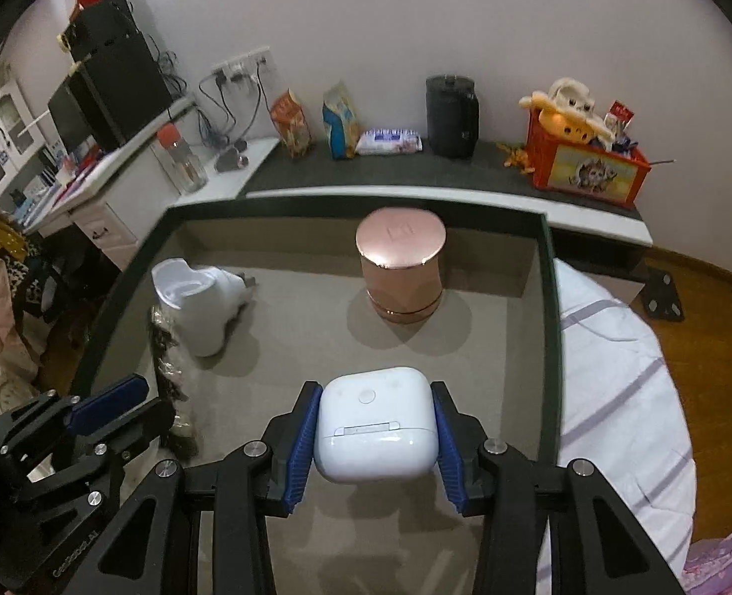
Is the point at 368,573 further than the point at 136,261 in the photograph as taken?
No

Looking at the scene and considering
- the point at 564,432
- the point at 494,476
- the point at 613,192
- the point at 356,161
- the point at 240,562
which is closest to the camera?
the point at 240,562

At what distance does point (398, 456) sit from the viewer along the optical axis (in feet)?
0.27

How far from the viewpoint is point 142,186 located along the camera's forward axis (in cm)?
74.0

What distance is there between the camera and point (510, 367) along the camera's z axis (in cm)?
15.3

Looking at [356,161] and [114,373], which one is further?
[356,161]

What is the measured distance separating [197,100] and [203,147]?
0.644 feet

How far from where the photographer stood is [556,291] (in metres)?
0.12

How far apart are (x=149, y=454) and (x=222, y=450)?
0.07 metres

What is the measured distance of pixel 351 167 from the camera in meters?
0.82

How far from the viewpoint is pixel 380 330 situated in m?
0.18

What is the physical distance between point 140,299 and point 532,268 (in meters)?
0.28

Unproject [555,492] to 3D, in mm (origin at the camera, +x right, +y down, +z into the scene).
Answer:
(49, 50, 57)

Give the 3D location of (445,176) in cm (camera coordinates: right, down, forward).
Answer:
(20.6, -31.7, 74.2)

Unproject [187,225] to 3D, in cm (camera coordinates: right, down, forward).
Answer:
(-15.0, -6.2, 22.5)

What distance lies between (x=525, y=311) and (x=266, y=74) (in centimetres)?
103.2

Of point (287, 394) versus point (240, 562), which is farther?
point (287, 394)

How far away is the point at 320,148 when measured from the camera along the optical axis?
0.92 m

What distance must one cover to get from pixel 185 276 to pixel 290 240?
76 mm

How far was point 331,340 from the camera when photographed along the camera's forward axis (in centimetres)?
18.1

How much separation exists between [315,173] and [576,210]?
2.359 feet

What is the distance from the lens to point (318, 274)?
0.21 m

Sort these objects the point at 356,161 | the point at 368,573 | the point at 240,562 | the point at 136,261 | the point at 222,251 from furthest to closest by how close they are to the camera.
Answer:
the point at 356,161
the point at 222,251
the point at 136,261
the point at 368,573
the point at 240,562
